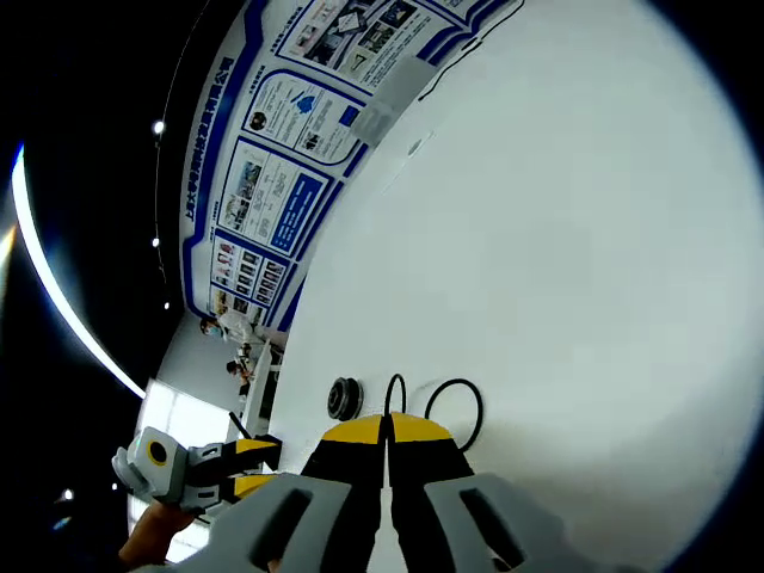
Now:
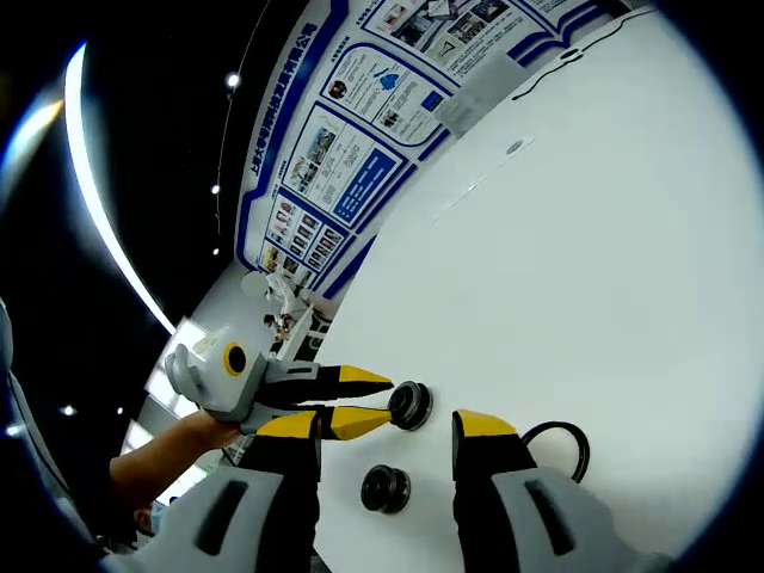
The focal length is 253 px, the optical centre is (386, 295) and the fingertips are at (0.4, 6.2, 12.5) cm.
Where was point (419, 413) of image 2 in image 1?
[351, 404]
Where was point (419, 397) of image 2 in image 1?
[348, 389]
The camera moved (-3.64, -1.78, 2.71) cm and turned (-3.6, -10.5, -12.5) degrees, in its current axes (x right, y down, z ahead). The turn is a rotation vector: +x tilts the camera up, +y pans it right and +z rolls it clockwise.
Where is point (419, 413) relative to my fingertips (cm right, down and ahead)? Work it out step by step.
Same point in image 1: (351, 404)
Lens distortion: too large to triangulate
Depth by eye ≈ 18.7 cm
Right of the camera ≈ 2.6 cm
Down from the camera ≈ 9.5 cm
From the fingertips = (right, down, depth) - fingertips = (2.6, 9.5, 18.7) - (0.4, 6.2, 12.5) = (2.2, 3.3, 6.2) cm
Between the fingers? no
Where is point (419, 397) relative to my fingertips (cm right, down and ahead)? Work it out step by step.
Same point in image 1: (348, 389)
Lens distortion: too large to triangulate
Depth by eye ≈ 19.1 cm
Right of the camera ≈ 2.6 cm
Down from the camera ≈ 8.1 cm
From the fingertips = (right, down, depth) - fingertips = (2.6, 8.1, 19.1) - (0.4, 6.2, 12.5) = (2.2, 1.9, 6.6) cm
Between the fingers? no
